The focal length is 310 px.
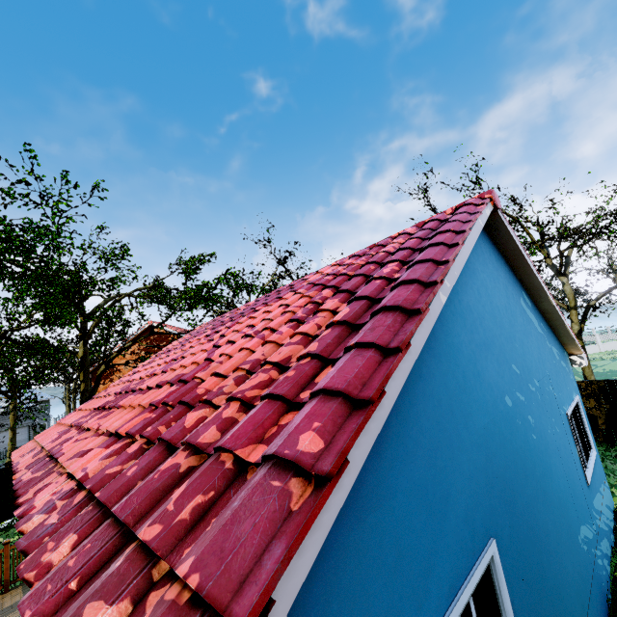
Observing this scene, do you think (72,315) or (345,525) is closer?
(345,525)

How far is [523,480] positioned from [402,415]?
275 cm

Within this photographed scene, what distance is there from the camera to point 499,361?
14.1 feet

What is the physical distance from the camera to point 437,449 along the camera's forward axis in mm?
2621

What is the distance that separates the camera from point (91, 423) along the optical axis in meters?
5.23

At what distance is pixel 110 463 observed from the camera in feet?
9.30

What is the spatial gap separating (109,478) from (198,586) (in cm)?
213

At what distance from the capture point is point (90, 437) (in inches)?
173

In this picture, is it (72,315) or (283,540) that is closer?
(283,540)

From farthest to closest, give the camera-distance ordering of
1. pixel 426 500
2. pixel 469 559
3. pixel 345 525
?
pixel 469 559 → pixel 426 500 → pixel 345 525

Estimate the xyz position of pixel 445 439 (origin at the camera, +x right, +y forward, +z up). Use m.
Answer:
(1.23, 2.77, -1.17)

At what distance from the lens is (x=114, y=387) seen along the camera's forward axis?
8.69m

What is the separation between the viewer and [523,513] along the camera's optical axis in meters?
3.56

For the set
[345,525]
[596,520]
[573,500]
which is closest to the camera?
[345,525]

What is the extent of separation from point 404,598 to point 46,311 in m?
19.0

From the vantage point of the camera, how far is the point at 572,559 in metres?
4.37

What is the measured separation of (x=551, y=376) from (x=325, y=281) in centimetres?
515

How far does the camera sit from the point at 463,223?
4.00m

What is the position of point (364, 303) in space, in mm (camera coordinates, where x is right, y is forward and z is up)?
(567, 3102, 53)

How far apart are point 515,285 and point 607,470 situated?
829 centimetres

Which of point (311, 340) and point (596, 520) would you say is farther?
point (596, 520)

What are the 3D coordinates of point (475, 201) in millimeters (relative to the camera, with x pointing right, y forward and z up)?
(2635, 4859, 1693)

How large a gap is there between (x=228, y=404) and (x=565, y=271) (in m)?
20.9
